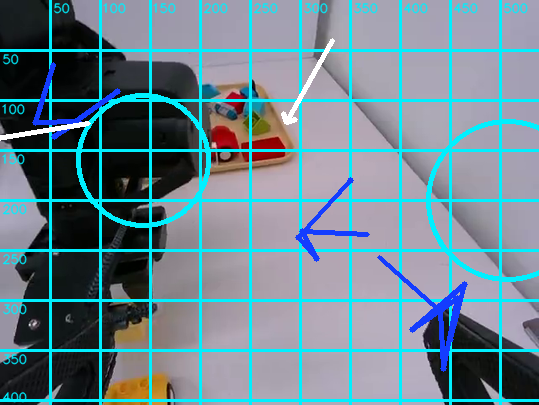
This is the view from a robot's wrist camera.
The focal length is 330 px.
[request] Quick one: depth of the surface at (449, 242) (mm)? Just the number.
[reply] 433
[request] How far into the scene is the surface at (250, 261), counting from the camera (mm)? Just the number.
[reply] 400
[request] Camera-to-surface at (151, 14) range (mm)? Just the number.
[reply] 676
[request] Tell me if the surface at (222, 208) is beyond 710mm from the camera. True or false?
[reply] False
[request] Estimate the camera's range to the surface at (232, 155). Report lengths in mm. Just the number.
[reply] 523
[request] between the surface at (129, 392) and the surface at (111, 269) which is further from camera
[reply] surface at (129, 392)
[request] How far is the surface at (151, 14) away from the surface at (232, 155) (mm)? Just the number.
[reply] 398
